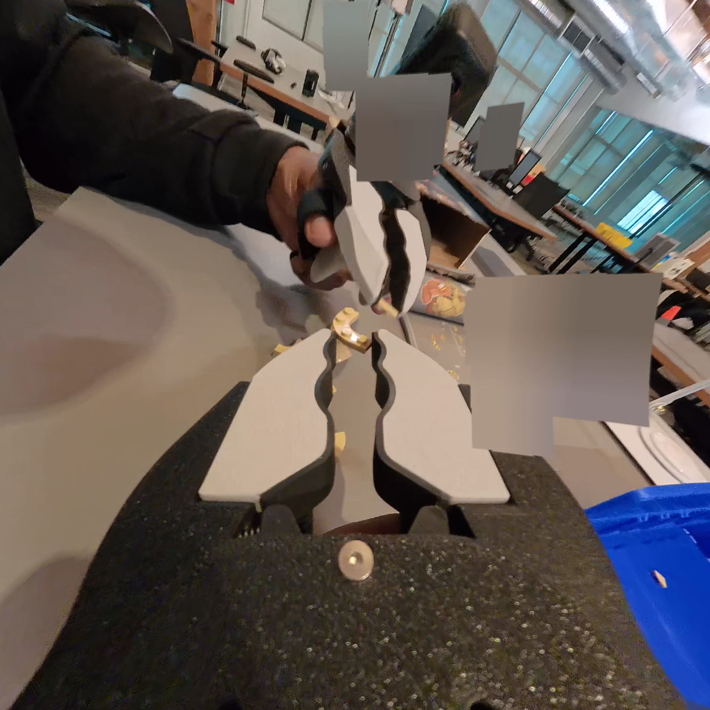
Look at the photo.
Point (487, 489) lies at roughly 6.5 centimetres from the camera.
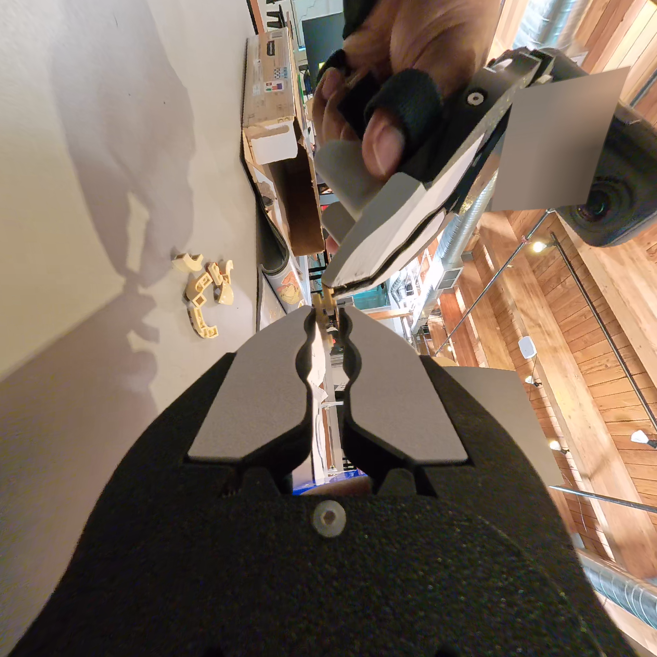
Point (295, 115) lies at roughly 36.3 centimetres from the camera.
